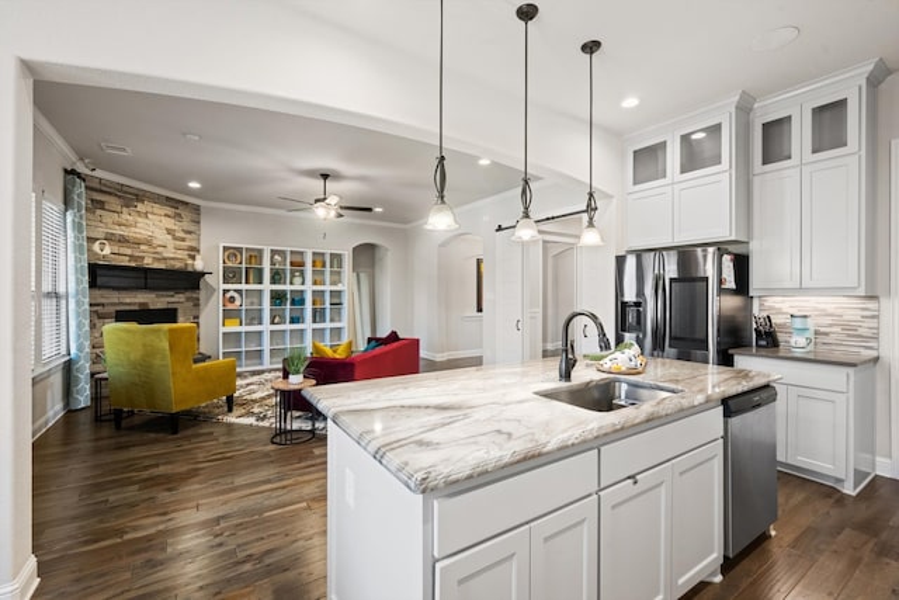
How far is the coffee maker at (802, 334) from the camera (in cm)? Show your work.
Edge pixels: (802, 314), (802, 351)
Physical span ≈ 28.9 cm
Apparent span = 351 − 314 = 37 px
Focal length ≈ 420 px
Depth = focal length × physical span / apparent span = 420 × 28.9 / 37 = 328.1 cm
